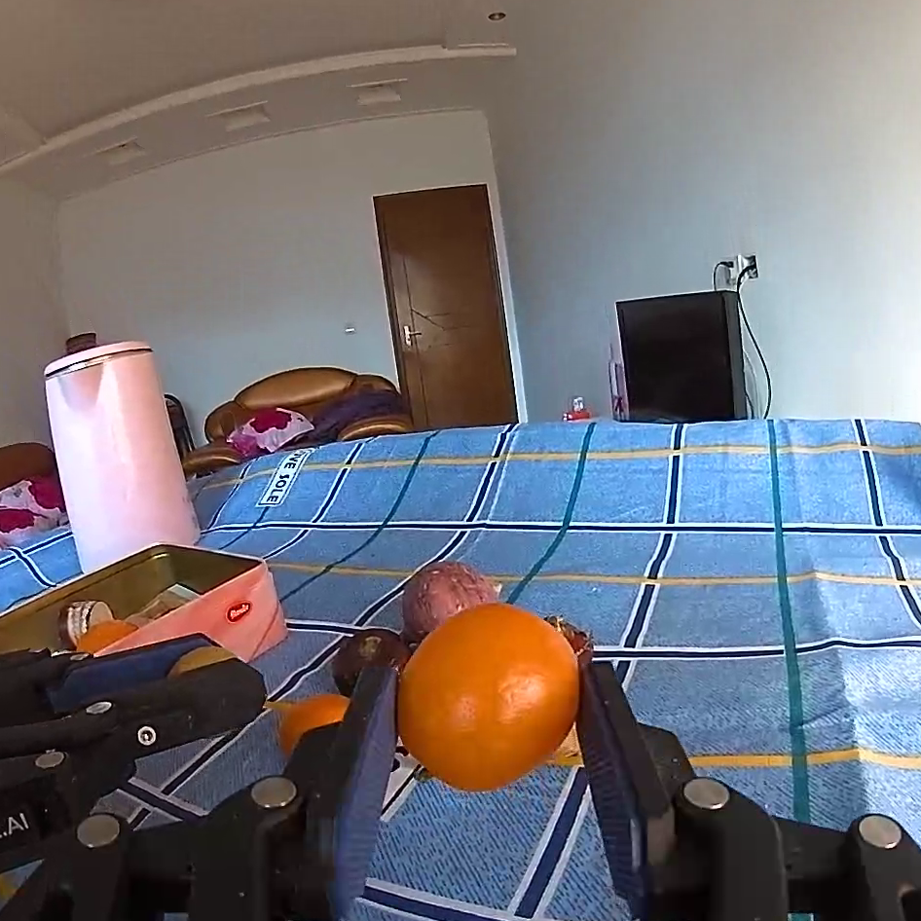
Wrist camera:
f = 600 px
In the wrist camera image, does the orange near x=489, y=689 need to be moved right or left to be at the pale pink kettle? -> Left
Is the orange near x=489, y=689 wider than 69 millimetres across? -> No
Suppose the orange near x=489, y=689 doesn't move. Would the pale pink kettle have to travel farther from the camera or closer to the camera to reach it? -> Closer
